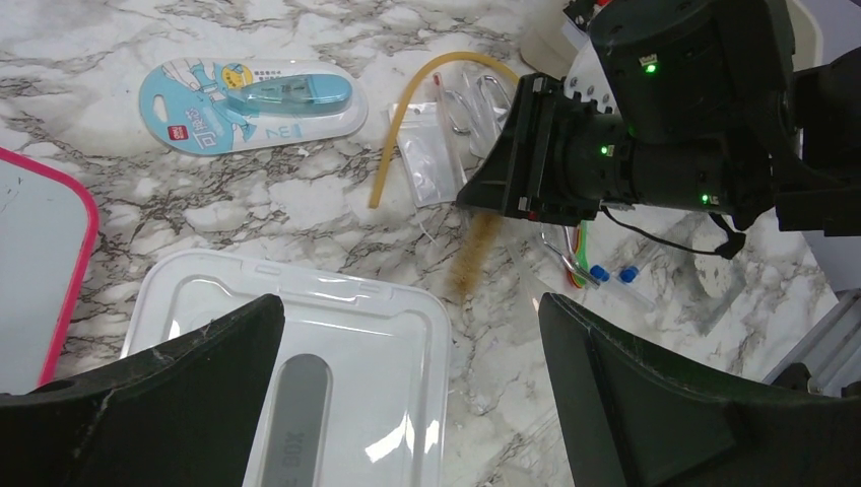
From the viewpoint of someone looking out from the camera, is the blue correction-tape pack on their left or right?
left
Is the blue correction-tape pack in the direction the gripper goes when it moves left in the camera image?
yes
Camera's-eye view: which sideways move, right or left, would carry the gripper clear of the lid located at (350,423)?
right
